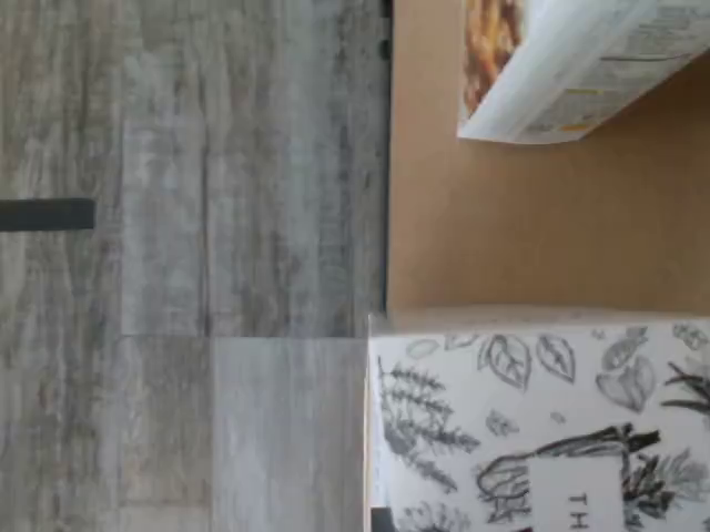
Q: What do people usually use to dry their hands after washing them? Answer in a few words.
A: A towel
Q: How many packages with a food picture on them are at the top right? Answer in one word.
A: One
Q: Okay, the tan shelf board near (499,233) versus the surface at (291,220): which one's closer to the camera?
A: Looks like the tan shelf board near (499,233).
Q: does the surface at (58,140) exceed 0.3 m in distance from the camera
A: Yes.
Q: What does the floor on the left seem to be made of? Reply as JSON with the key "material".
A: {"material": "wood or wood-look planks"}
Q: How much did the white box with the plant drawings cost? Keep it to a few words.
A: Can't tell from the photo.
